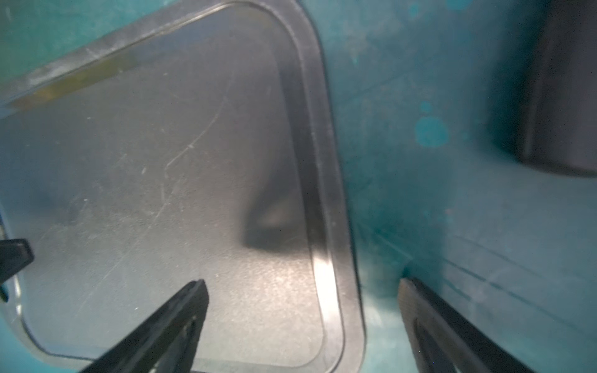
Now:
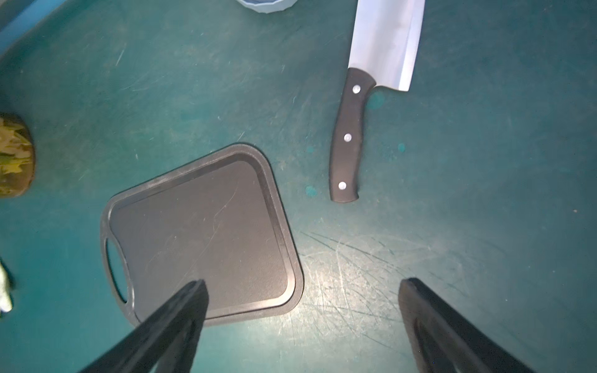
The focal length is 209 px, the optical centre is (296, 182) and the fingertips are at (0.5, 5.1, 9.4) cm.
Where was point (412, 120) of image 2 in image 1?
out of view
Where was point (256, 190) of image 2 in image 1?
[274, 111]
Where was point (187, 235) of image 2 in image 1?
[109, 200]
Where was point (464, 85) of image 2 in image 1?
out of view
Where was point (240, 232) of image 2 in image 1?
[221, 211]
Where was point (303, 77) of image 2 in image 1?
out of view
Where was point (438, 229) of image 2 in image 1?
out of view
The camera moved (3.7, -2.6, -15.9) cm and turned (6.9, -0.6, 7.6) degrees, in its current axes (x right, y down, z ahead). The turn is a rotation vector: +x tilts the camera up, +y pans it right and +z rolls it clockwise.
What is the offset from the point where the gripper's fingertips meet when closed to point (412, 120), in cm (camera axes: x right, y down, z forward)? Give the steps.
Same point in image 1: out of view, so can't triangulate
Estimated depth ≈ 21.6 cm
Right of the camera ≈ 12.0 cm
Down from the camera ≈ -6.0 cm
From the fingertips = (right, down, depth) − fingertips = (12.0, -6.0, 21.6) − (0.5, 5.1, 9.4) = (11.5, -11.1, 12.2) cm
Would the fingertips close on that exact spot? no
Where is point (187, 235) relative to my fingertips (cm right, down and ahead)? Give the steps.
Same point in image 1: (109, 200)
Lens distortion: small
Without the rotation = (109, 200) rotated by (-6.9, 0.6, -7.6) degrees = (114, 250)
Parallax in x = 114 − 187 = -73 px
Pixels from centre = 114 − 296 = -182 px
Depth = (focal length × move right − pixels from centre × move ahead) ÷ parallax = (209 × 3.7 − (-182) × (-15.9)) ÷ (-73) = (773.3 − 2893.8) ÷ (-73) = -2120.5 ÷ (-73) = 29.0 cm
Right of the camera ≈ -15.1 cm
Down from the camera ≈ 6.8 cm
From the fingertips = (right, down, depth) − fingertips = (-15.1, 6.8, 29.0) − (0.5, 5.1, 9.4) = (-15.6, 1.7, 19.6) cm
Would the fingertips close on that exact spot? no
